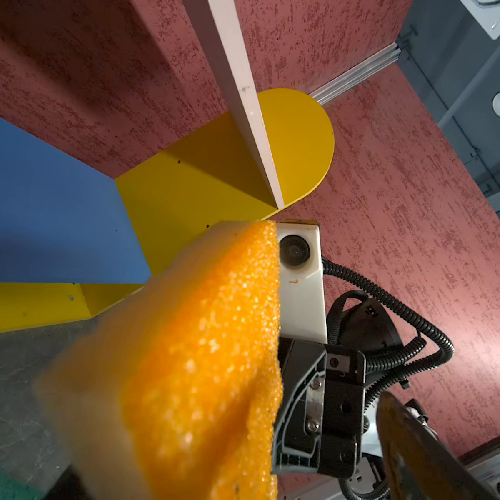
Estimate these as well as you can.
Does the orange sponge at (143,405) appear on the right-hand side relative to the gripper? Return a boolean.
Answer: false
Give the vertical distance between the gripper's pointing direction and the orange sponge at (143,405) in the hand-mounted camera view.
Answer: 4.5cm up
